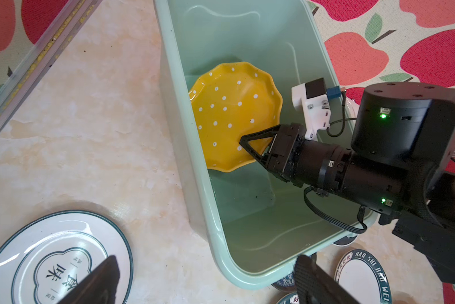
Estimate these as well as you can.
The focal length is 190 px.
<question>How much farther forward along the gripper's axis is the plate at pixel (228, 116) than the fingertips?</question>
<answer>Close to 270 millimeters.</answer>
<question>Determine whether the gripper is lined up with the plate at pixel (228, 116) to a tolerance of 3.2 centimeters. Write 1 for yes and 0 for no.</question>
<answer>0</answer>
